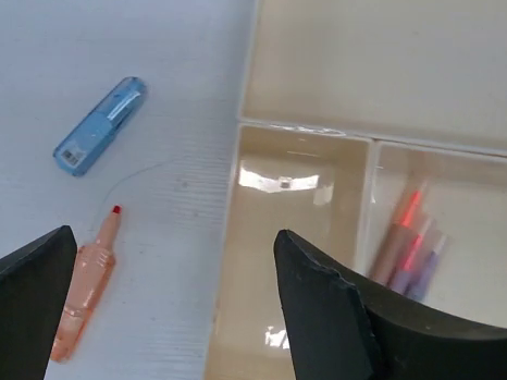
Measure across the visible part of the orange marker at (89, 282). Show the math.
Actual span ≈ 10.2 cm
Edge pixels: (70, 357), (106, 217)
Span in pixels = √((106 − 70)² + (357 − 217)²) = 145 px
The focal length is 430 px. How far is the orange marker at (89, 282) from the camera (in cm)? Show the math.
Depth = focal length × actual span ÷ span in pixels = 430 × 10.2 ÷ 145 = 30.2 cm
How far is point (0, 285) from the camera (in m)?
0.09
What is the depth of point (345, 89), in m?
0.30
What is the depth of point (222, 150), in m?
0.31
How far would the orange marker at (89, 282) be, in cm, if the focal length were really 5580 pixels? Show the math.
Depth = focal length × actual span ÷ span in pixels = 5580 × 10.2 ÷ 145 = 392.5 cm
